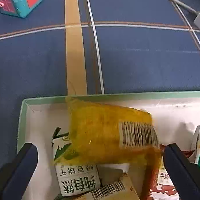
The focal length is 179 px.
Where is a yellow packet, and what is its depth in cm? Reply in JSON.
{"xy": [112, 130], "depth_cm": 13.9}
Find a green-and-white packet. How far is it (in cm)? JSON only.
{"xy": [75, 177], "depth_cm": 15.6}
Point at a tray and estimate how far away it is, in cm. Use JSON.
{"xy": [22, 130], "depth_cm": 17.4}
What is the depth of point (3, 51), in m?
0.243
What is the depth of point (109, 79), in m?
0.234
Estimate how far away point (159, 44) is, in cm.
27.0
